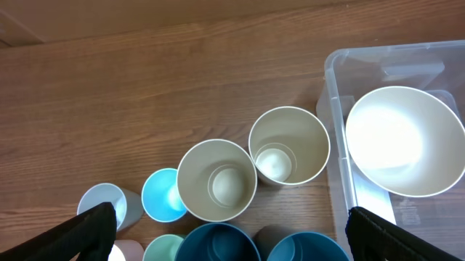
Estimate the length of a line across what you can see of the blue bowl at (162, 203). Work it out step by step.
Actual size ≈ 7.6 cm
Edges: (155, 172), (168, 222)
Apparent size = √((168 - 155)² + (222 - 172)²) = 52 px
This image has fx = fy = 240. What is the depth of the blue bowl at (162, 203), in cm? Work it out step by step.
Distance = focal length · actual size / apparent size = 240 · 7.6 / 52 = 35.1 cm
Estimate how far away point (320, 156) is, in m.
0.282
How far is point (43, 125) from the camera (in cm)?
48.9
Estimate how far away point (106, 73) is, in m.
0.513
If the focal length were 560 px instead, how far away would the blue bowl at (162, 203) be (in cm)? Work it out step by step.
Distance = focal length · actual size / apparent size = 560 · 7.6 / 52 = 81.8 cm
